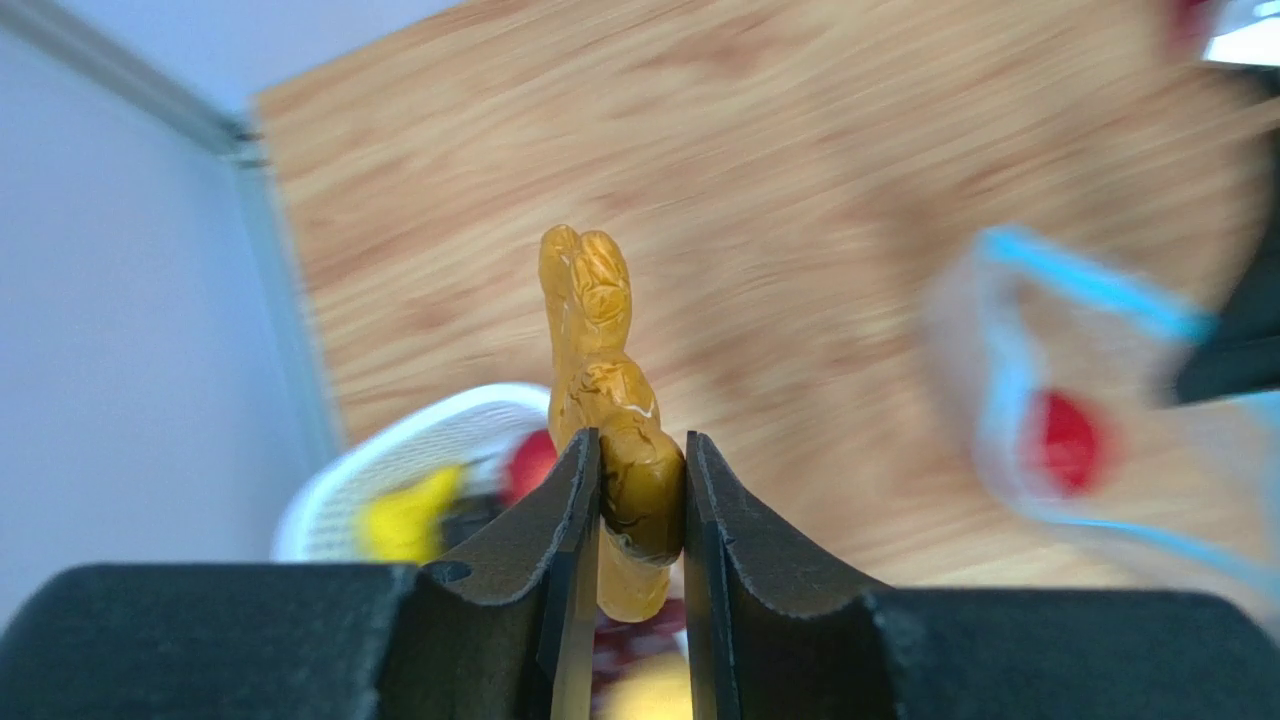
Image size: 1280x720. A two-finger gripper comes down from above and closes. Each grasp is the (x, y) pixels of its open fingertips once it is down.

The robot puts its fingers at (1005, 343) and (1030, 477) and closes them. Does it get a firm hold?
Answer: No

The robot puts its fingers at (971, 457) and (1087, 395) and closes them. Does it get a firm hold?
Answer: Yes

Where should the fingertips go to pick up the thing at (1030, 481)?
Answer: [[1027, 376], [1054, 512]]

